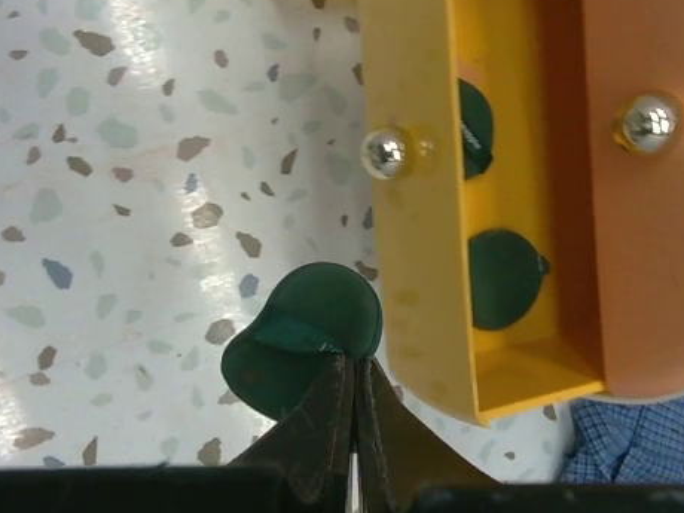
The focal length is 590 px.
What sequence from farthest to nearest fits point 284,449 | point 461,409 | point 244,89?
1. point 244,89
2. point 461,409
3. point 284,449

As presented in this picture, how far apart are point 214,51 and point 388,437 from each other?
1.037ft

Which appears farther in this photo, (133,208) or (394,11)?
(133,208)

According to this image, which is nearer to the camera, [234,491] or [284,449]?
[234,491]

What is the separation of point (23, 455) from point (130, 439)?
2.25 inches

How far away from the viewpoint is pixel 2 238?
1.051 ft

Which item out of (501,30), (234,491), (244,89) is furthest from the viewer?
(244,89)

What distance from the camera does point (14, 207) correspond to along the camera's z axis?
0.322 metres

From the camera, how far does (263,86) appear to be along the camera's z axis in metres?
0.365

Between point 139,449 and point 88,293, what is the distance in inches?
3.88

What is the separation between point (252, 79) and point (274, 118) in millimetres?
26

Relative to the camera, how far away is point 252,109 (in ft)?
1.190

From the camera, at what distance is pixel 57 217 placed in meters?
0.329

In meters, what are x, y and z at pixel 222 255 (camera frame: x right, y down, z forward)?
(-0.073, -0.001, 0.361)

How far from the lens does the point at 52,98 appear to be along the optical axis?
12.85 inches

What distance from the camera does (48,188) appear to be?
327 mm

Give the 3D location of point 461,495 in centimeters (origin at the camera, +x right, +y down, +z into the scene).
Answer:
(0.7, 1.4, 3.2)

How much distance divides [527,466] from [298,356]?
36.6 centimetres

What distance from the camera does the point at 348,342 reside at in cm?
14.5

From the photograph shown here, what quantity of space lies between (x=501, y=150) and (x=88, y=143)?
226mm

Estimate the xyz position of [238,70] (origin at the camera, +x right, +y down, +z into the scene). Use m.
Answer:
(-0.062, -0.111, 0.359)

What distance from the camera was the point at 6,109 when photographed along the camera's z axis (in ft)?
1.046

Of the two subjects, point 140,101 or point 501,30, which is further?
point 140,101
